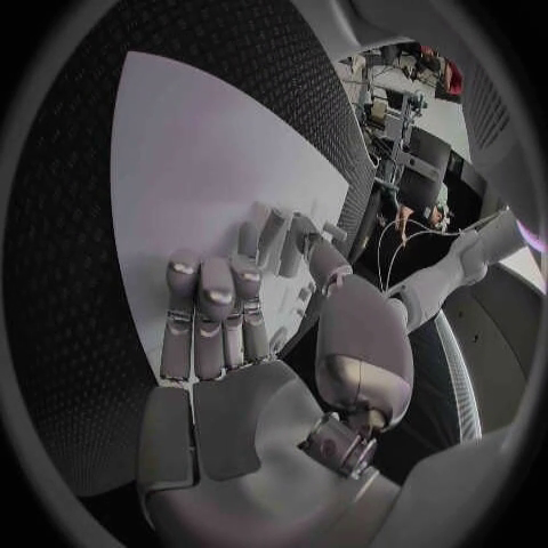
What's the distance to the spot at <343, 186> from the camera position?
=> 29cm
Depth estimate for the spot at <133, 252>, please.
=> 8cm
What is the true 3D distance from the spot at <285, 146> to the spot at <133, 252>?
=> 15cm
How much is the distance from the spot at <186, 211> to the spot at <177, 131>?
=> 4cm
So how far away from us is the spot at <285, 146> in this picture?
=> 14cm
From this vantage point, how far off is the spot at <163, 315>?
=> 11cm
